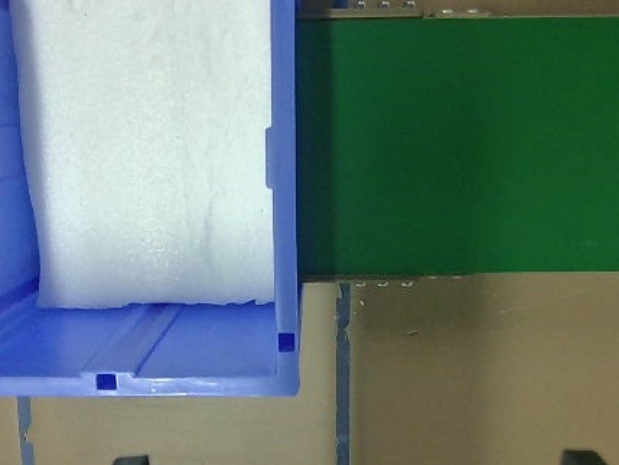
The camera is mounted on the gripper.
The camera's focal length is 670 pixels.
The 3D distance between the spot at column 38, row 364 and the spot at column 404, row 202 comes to 23 centimetres.
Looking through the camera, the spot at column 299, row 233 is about 40 centimetres away.
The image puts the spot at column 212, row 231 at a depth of 44 centimetres.
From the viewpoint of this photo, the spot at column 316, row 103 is 39 centimetres away.
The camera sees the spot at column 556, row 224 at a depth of 40 centimetres.
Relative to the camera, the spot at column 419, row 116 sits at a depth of 39 centimetres.
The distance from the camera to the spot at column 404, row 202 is 40 centimetres.
